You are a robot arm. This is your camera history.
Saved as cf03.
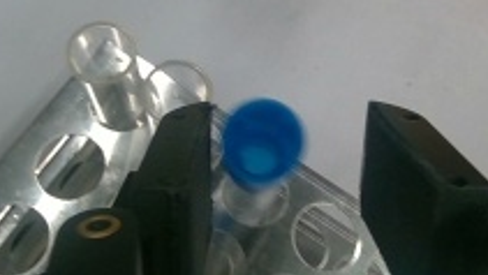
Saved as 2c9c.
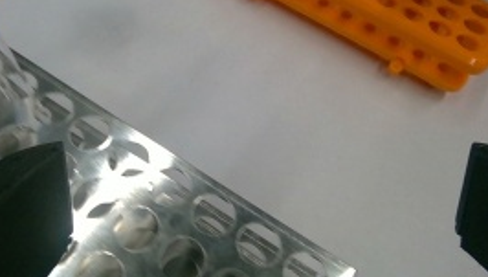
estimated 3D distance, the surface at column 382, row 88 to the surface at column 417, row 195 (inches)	3.6
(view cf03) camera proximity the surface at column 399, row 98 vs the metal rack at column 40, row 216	metal rack at column 40, row 216
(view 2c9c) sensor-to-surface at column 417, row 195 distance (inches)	11.1
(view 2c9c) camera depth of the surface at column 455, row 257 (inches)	10.4
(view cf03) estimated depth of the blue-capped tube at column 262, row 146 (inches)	3.8
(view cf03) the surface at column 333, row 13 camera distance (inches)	9.8
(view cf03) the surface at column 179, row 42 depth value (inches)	9.2
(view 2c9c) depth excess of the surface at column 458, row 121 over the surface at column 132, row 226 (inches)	6.1
